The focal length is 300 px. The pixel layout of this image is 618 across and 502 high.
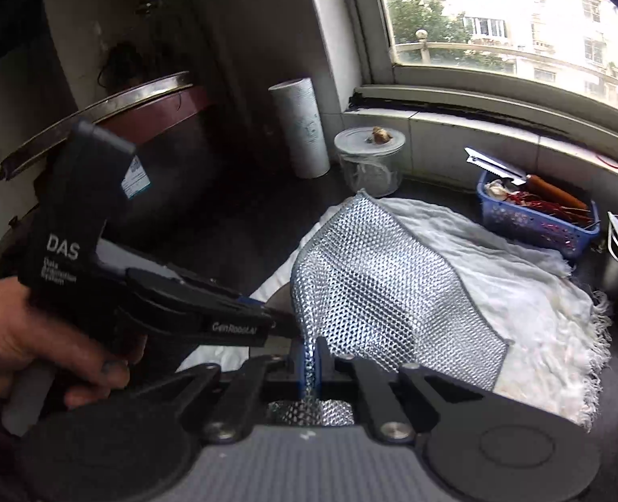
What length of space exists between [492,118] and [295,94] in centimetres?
30.1

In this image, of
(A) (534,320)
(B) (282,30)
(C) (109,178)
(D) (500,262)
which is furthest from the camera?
(B) (282,30)

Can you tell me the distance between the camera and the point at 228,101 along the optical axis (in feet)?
1.77

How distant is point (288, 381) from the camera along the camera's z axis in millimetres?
83

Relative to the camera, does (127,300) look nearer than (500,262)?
Yes

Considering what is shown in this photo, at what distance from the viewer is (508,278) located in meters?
0.26

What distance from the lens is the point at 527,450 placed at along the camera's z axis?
0.04m

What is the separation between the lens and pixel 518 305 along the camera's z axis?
0.769ft

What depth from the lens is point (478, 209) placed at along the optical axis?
14.01 inches

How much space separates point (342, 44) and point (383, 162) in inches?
9.44

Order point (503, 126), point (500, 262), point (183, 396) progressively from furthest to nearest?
point (503, 126) > point (500, 262) > point (183, 396)

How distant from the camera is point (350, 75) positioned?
461 mm

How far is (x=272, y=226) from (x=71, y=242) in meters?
0.34

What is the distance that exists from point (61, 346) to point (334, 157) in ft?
1.68

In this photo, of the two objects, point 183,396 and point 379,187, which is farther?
point 379,187

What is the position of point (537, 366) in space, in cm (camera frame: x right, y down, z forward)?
(19.5, 9.4, 18.5)

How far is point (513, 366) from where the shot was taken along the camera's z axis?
19.3cm

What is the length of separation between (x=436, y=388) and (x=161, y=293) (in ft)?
0.34

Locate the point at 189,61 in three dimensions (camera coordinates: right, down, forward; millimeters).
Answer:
(-268, -435, 539)

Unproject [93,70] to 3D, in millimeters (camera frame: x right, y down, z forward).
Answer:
(-522, -455, 487)

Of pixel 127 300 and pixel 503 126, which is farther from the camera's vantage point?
pixel 503 126

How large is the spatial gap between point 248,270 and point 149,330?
0.846 ft

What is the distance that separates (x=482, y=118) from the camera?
1.167ft
